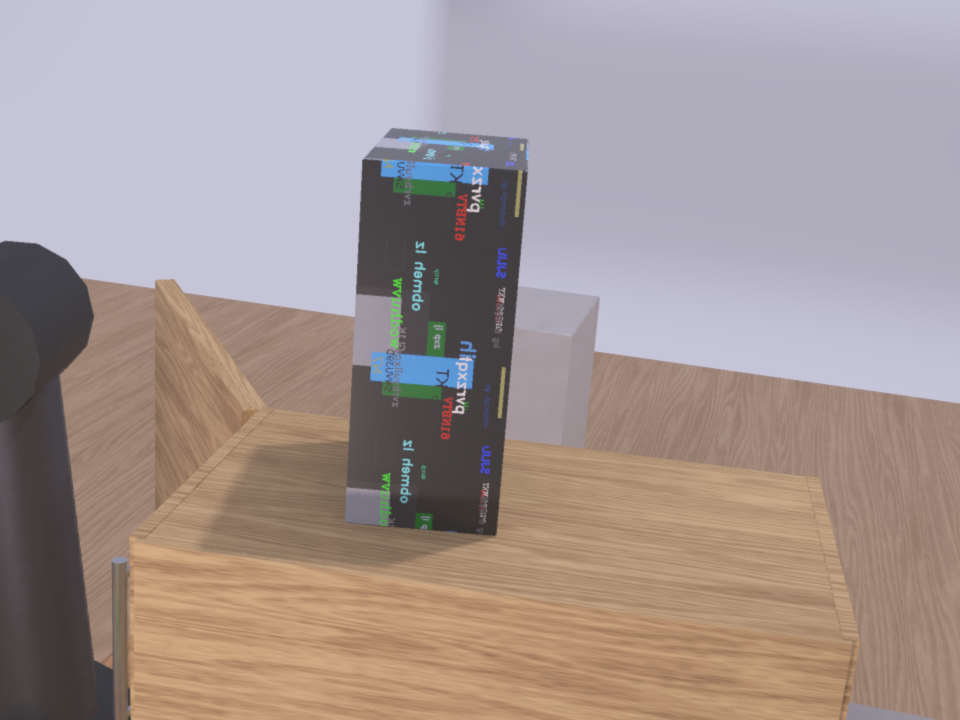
(1) Give me the direct distance from the surface at (477, 155) to the box at (434, 329).
Solution: 0.07 m
(2) Which is nearer to the camera, would you say: the surface at (858, 545) or the box at (434, 329)?
Solution: the box at (434, 329)
(3) Which lies at a shorter distance from the camera: the surface at (81, 367) or the surface at (477, 155)?
Solution: the surface at (477, 155)
